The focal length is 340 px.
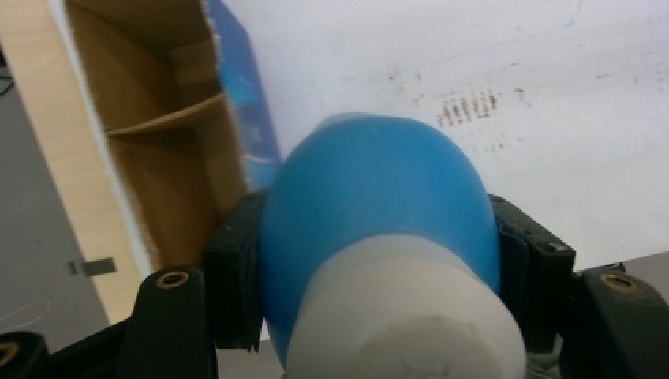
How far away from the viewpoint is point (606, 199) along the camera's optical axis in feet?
1.405

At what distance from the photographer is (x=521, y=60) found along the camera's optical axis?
0.401m

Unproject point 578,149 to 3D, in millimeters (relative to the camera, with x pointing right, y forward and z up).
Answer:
(299, 417, 50)

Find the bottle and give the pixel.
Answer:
(377, 229)

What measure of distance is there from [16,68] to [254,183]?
0.392 m

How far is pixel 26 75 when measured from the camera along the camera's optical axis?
422mm

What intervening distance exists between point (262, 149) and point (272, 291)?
0.853ft

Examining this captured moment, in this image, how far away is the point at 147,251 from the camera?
0.907 ft

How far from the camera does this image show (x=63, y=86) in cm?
42.3

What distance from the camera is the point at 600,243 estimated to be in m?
0.438

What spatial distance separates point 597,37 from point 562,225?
226 millimetres

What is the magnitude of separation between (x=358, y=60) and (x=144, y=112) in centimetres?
23.7

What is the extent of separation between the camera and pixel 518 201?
0.429 meters

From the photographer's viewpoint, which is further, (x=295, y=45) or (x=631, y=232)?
(x=631, y=232)

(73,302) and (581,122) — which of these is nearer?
(581,122)

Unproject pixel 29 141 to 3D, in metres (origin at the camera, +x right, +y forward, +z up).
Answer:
(-0.957, 1.064, 0.152)

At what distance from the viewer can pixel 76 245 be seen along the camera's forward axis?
1.117m

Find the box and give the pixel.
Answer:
[158,135]

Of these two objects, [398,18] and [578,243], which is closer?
[398,18]
